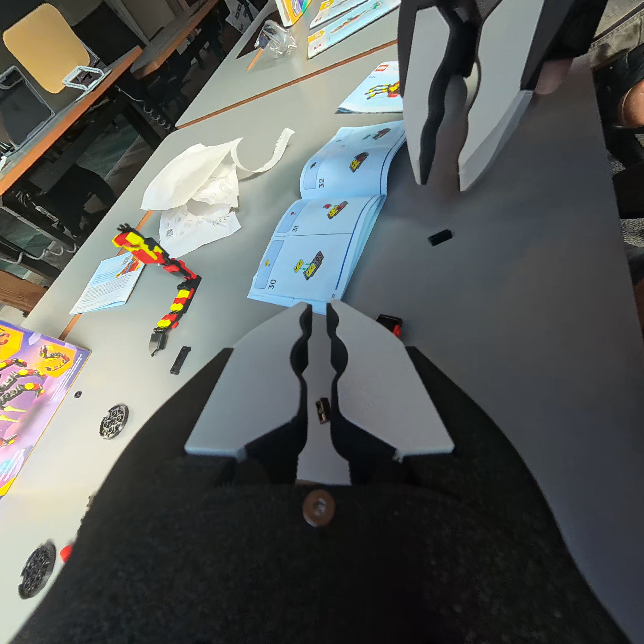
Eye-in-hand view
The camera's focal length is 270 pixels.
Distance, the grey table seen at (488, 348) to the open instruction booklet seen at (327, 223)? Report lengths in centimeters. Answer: ~16.9 centimeters.
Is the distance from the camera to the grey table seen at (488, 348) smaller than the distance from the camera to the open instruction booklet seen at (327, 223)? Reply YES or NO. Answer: YES.
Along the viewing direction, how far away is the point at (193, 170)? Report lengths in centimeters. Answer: ~35.6 centimeters.
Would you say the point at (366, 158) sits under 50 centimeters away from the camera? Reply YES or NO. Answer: YES.
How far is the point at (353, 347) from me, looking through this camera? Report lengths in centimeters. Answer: ~9.5 centimeters.
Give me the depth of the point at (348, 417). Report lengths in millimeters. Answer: ~71 millimeters.
